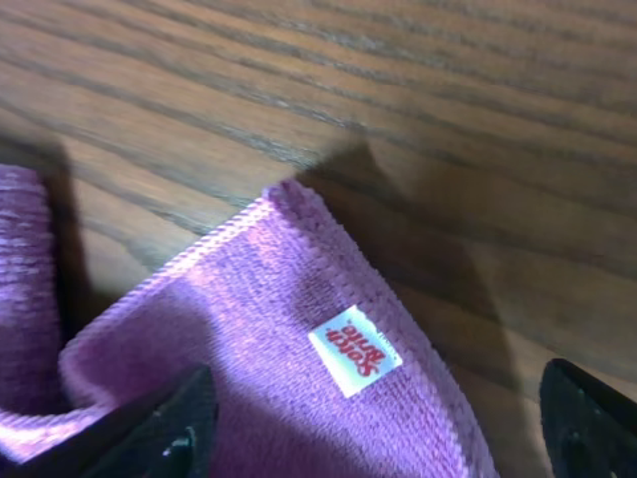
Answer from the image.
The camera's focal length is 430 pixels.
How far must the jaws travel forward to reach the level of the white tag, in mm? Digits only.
19
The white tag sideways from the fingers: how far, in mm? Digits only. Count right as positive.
-3
